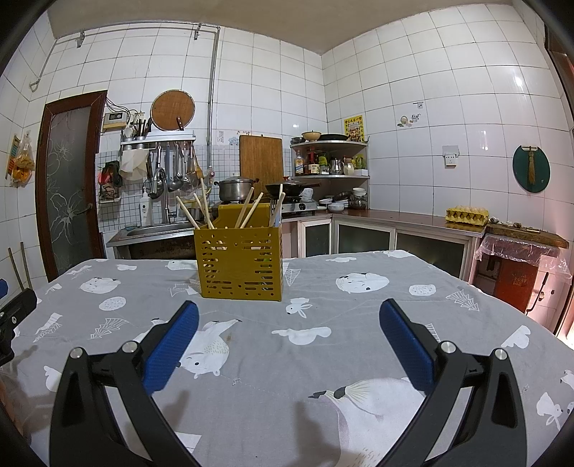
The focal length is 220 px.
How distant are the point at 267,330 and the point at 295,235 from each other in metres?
1.274

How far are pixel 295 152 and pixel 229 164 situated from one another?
0.710m

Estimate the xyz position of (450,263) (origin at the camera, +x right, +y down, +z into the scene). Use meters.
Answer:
(0.926, 0.155, 1.005)

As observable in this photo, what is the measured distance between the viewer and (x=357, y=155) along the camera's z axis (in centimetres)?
202.1

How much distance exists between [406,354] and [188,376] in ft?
0.730

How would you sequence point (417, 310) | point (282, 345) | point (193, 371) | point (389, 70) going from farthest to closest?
point (389, 70) > point (417, 310) > point (282, 345) > point (193, 371)

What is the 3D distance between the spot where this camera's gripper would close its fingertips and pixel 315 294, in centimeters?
27.9

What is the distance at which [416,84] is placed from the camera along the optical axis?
1.340 metres

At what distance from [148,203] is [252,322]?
1477 mm

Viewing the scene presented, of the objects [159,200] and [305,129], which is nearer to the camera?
[159,200]

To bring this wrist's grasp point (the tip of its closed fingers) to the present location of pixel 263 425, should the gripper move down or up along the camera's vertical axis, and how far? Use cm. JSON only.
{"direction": "down", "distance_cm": 12.7}

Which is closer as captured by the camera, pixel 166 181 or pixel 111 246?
pixel 111 246

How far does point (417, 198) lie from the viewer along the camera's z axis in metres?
1.629

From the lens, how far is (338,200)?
2.210m

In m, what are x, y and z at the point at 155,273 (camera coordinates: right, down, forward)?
(-0.335, 0.096, 0.480)

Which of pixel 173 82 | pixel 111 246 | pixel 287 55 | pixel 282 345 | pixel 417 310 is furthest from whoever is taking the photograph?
pixel 287 55

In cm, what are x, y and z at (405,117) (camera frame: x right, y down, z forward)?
(103.4, -103.5, 153.5)

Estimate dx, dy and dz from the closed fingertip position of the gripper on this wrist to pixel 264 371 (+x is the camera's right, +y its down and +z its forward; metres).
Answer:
(-0.026, 0.112, 0.080)

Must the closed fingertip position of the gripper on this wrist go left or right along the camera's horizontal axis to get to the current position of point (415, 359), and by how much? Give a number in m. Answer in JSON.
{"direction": "right", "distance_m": 0.048}

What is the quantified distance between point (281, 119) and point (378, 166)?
3.430 ft

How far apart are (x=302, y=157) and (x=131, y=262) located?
189.9cm

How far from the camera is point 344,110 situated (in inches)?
81.80

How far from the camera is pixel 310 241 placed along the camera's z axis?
162.3 cm

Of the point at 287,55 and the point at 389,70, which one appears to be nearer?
the point at 389,70

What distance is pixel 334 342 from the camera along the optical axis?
0.256m

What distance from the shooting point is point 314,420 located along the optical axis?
142 millimetres

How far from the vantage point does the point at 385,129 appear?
1.744m
